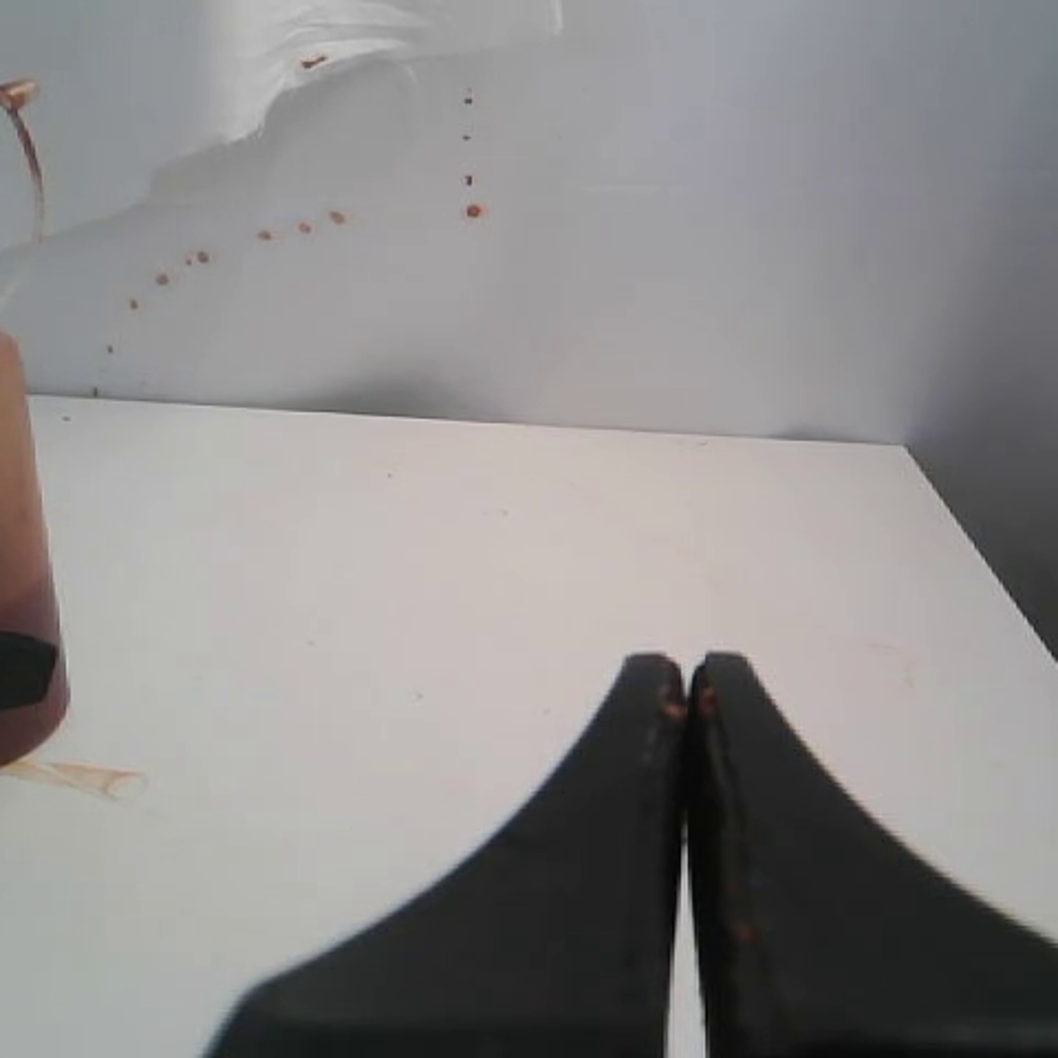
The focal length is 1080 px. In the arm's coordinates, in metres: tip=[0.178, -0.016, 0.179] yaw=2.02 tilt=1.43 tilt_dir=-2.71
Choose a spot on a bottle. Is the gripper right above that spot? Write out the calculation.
Bottle: pixel (16, 682)
Where the gripper would land: below the image
Gap right in the image ≈ -0.182 m
Gap up in the image ≈ 0.175 m
Image right, in the arm's axes = (cos(yaw), sin(yaw)) = (cos(2.02), sin(2.02)) = (-0.434, 0.901)
Image up, in the arm's axes = (-sin(yaw), cos(yaw)) = (-0.901, -0.434)
Move = gap right · image right + gap up · image up = -0.182 · (-0.434, 0.901) + 0.175 · (-0.901, -0.434) = (-0.079, -0.240) m
Goal = tip + move = (0.178, -0.016) + (-0.079, -0.240) = (0.099, -0.256) m
Distance to move = √((-0.079)² + (-0.240)²) = 0.253 m
Lined up (within 0.02 m)? 0.253 ≥ 0.02, so no
